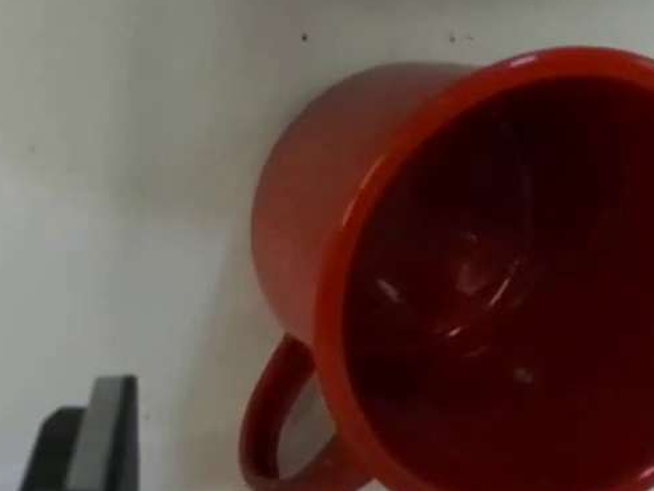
* **nearer item, the surface at (581,454) vs the surface at (569,335):** The surface at (581,454).
* **nearer item, the surface at (553,96) vs the cup at (523,277):** The surface at (553,96).
* **nearer item, the surface at (91,72) vs the surface at (621,450):** The surface at (621,450).
* **the surface at (596,375) observed depth:** 22 centimeters.
* **estimated depth of the surface at (574,355):** 23 centimeters.
